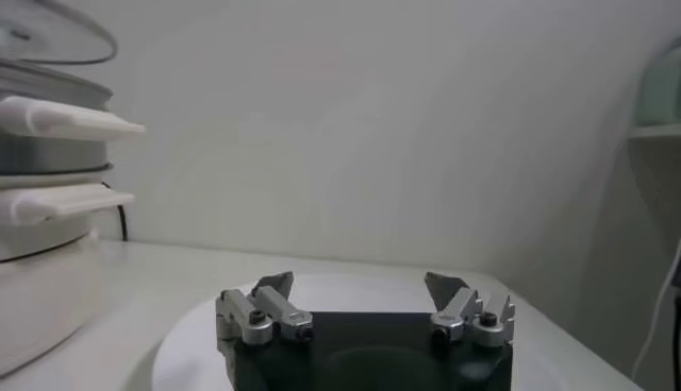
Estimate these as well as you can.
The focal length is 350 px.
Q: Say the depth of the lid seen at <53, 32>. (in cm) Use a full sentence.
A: The camera sees the lid seen at <53, 32> at a depth of 54.6 centimeters.
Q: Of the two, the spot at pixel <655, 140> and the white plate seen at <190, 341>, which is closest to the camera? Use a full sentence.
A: Checking the spot at pixel <655, 140> against the white plate seen at <190, 341>, the one with less depth is the white plate seen at <190, 341>.
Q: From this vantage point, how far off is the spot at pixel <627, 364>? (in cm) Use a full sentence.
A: The camera is separated from the spot at pixel <627, 364> by 64.7 centimeters.
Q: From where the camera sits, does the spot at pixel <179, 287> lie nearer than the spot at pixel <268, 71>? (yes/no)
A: Yes.
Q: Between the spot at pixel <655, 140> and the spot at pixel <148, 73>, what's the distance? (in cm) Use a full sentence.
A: The spot at pixel <655, 140> and the spot at pixel <148, 73> are 84.4 centimeters apart.
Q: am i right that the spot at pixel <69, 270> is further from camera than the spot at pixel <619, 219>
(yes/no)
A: No.
